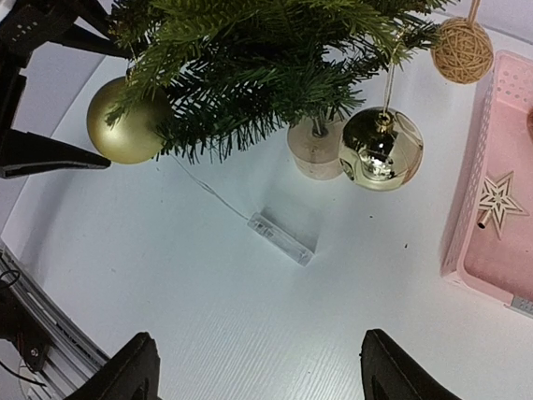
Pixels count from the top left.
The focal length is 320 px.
Which side of the frame, right or left, would you cut away to lose the shiny gold ball at column 381, row 148 while keeping the wooden star at column 495, row 199? -> left
If this photo were flipped vertically, which side would the shiny gold ball at column 381, row 148 be on, left or right? -> right
Which side of the wicker ball at column 462, row 49 do I nudge, right or left, so it ends up closer to the middle of the image? -> right
Reading the picture as a north-up map, is the wicker ball at column 462, row 49 further south than the wooden star at column 495, row 199? -> no
If the gripper moved right, as seen from its wrist camera, would that carry it toward the wooden star at column 495, row 199? -> yes
Suppose we store range-from-camera for the wooden star at column 495, row 199 and the shiny gold ball at column 381, row 148. Which gets the maximum of the two ranges, the shiny gold ball at column 381, row 148 or the wooden star at column 495, row 199? -> the wooden star
